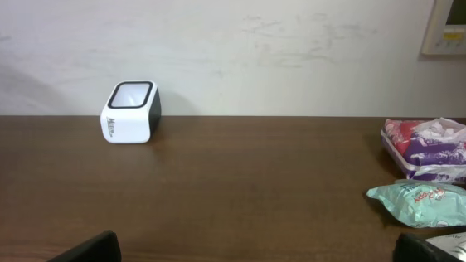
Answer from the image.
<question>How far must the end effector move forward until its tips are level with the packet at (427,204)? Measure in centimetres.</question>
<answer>18.6 cm ahead.</answer>
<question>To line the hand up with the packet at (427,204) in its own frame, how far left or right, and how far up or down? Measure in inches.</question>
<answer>You'd move 8.0 in right and 4.6 in down.</answer>
